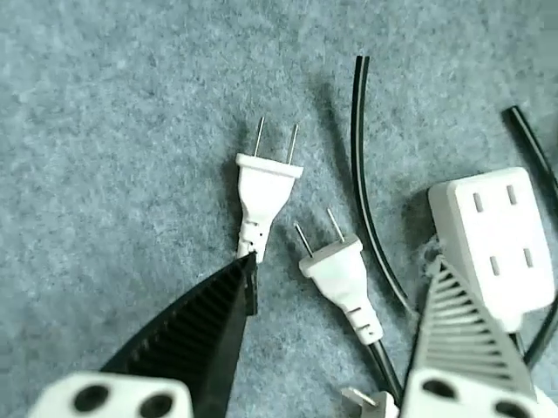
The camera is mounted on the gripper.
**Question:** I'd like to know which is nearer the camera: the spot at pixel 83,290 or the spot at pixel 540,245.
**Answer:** the spot at pixel 540,245

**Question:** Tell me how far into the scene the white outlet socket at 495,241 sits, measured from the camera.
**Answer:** 0.129 metres

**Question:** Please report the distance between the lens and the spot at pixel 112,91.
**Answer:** 0.146 metres

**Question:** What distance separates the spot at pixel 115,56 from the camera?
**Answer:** 0.145 metres

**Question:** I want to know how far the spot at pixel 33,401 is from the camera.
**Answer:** 0.152 metres

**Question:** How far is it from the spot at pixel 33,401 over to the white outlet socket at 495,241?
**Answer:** 0.179 metres

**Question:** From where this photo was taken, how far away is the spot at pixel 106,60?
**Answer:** 0.145 metres

